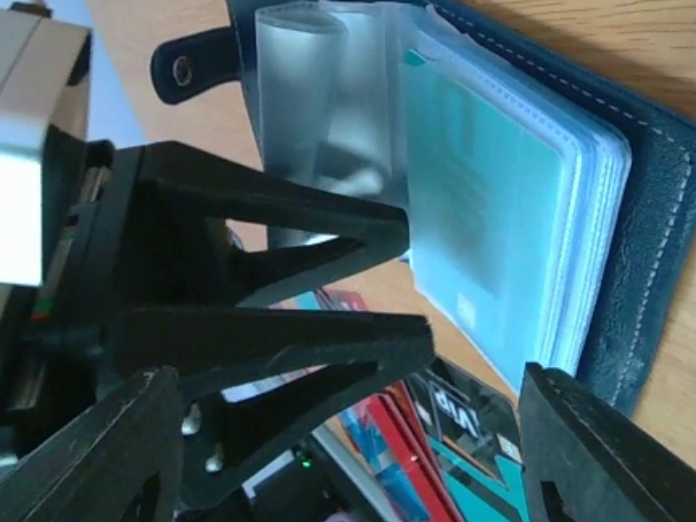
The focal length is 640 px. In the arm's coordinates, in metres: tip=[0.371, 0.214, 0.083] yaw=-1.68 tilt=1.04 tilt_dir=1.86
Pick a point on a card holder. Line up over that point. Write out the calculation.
Card holder: pixel (675, 155)
Spot straight below the gripper: (642, 222)
Error right in the picture ~ -0.001 m
Error up in the picture ~ 0.017 m
Picture right, in the arm's axes = (cos(yaw), sin(yaw)) = (cos(-1.68), sin(-1.68)) = (-0.109, -0.994)
Picture up, in the arm's axes = (-sin(yaw), cos(yaw)) = (0.994, -0.109)
Move = error right * picture right + error up * picture up = -0.001 * (-0.109, -0.994) + 0.017 * (0.994, -0.109) = (0.017, -0.001) m
New position = tip + move = (0.371, 0.214) + (0.017, -0.001) = (0.388, 0.213) m
Distance to move = sqrt(0.017**2 + (-0.001)**2) = 0.017 m
Lined up to begin with (within 0.02 m)? 0.017 < 0.02, so yes
